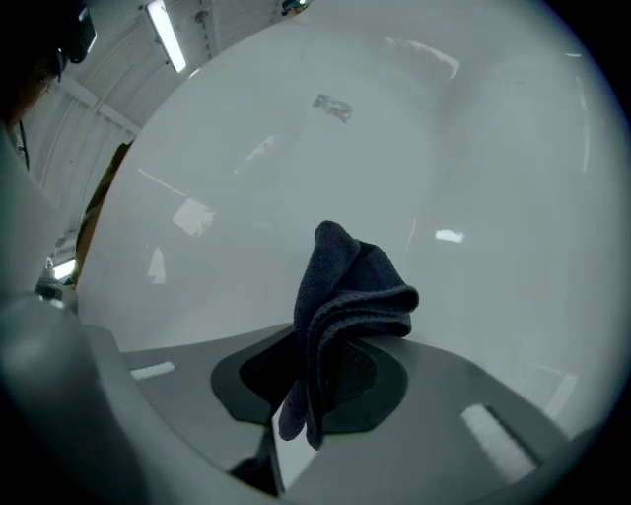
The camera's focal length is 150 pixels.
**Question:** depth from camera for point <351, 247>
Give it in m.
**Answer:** 0.10 metres

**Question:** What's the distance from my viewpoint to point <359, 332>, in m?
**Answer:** 0.08 metres

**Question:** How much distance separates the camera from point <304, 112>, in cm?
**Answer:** 17 centimetres

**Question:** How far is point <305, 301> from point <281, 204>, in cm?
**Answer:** 13 centimetres

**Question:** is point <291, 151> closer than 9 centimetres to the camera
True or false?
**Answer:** False

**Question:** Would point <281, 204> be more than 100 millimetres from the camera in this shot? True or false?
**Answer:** True

